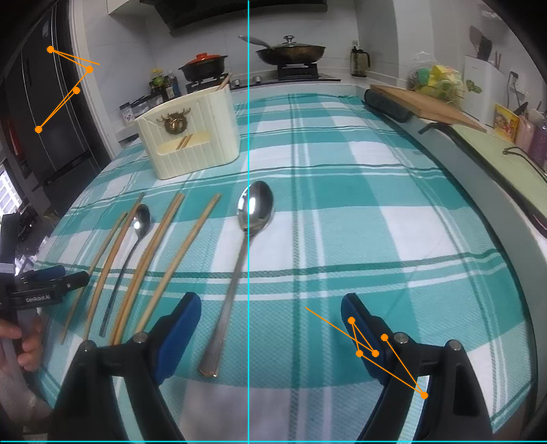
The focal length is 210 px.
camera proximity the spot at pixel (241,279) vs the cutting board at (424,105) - The spot at pixel (241,279).
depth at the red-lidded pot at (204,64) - 67.7 centimeters.
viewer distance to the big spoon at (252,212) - 21.2 centimeters.
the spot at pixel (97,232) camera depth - 26.6 centimeters.
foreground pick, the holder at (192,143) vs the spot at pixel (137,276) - The spot at pixel (137,276).
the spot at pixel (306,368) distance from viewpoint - 12.1 centimeters.
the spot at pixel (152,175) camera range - 35.9 centimeters.
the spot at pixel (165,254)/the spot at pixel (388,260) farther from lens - The spot at pixel (165,254).
